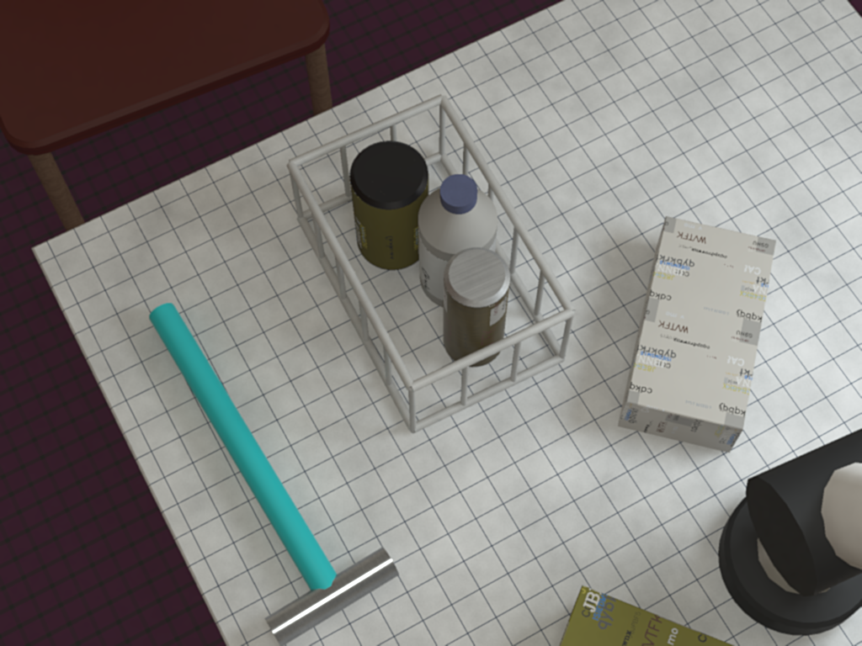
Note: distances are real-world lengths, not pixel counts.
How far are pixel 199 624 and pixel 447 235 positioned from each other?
100.6 cm

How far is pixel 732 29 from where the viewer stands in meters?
1.37

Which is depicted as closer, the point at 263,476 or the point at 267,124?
the point at 263,476

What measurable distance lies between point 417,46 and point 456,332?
1.27m

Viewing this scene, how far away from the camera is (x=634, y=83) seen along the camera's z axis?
1346mm

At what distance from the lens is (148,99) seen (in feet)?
5.78

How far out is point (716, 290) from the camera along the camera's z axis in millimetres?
1190

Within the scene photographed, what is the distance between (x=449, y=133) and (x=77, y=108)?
638mm

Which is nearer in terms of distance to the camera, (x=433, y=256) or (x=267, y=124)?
(x=433, y=256)

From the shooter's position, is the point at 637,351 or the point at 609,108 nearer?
the point at 637,351

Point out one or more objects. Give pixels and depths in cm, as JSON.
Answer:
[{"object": "bottle", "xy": [452, 229], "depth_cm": 113.7}]

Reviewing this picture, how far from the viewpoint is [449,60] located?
4.453 feet

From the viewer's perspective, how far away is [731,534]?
1.13 m

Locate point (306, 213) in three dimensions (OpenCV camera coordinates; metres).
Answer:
(-0.113, -0.100, 1.279)

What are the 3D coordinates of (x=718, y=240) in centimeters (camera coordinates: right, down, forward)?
(24.8, -7.2, 121.0)

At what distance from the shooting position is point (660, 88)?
134.3 centimetres

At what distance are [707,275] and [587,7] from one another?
33.8cm

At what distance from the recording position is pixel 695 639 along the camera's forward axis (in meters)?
1.06
